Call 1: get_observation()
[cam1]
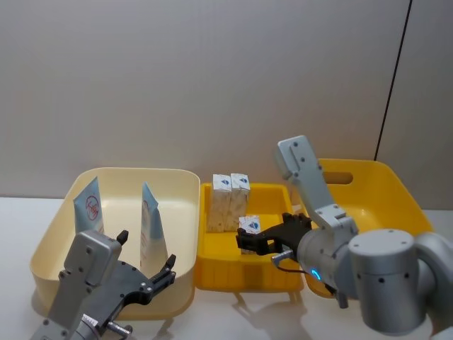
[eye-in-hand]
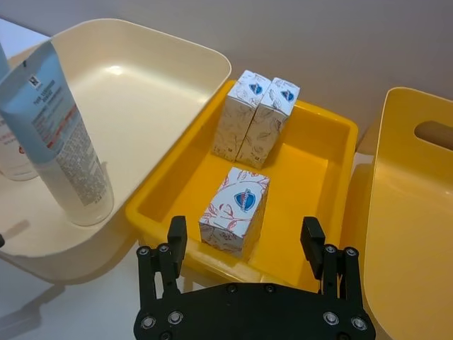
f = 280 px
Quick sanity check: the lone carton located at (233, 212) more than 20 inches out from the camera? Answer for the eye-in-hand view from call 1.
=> no
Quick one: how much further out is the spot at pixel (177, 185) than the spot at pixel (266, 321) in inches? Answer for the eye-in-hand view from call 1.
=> approximately 8.0 inches
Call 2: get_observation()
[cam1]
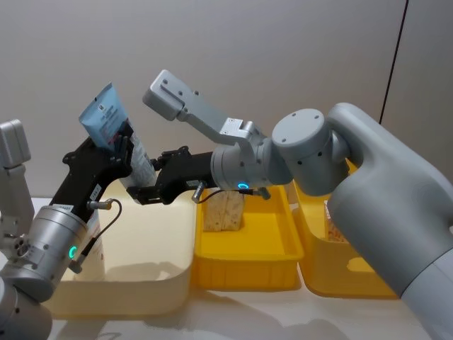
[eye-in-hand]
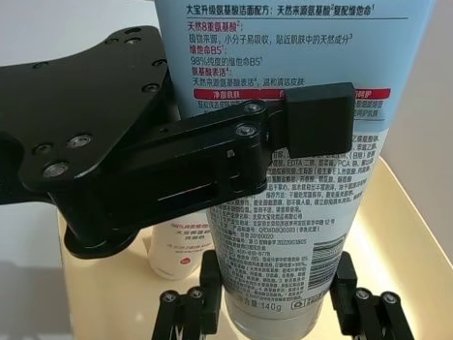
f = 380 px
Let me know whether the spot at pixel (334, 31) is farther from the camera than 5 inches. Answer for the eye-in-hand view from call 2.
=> no
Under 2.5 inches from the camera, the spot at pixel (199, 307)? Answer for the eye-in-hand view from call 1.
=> no
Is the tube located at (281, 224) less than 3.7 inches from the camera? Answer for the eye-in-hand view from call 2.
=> no
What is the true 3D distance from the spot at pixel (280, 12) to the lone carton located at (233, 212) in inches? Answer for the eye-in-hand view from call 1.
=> approximately 10.4 inches
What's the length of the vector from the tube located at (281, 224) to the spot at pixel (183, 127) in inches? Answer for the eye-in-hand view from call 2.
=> approximately 2.0 inches
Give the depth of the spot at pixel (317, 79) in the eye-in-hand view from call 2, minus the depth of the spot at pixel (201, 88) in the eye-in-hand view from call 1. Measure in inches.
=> -14.1 inches
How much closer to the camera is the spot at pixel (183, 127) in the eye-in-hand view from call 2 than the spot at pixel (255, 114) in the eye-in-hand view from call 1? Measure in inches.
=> 8.2 inches
